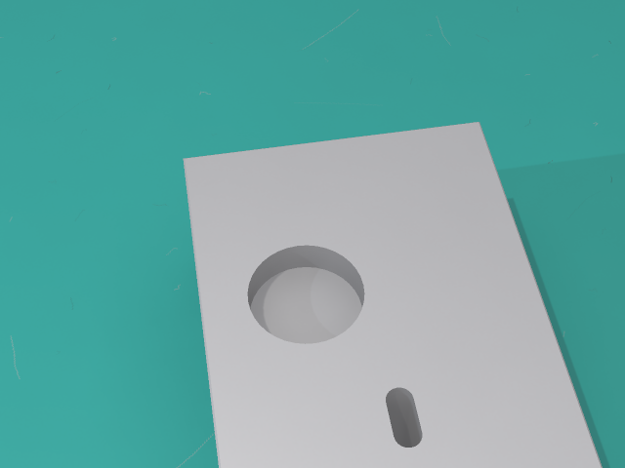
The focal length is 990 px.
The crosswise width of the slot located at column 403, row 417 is 0.7 cm.
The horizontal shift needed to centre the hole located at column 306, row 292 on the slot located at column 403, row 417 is 4.2 cm.
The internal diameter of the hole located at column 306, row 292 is 3.0 cm.
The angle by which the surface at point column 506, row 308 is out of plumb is 90°.
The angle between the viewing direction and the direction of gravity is 36°.
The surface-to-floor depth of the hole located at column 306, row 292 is 1.0 cm.
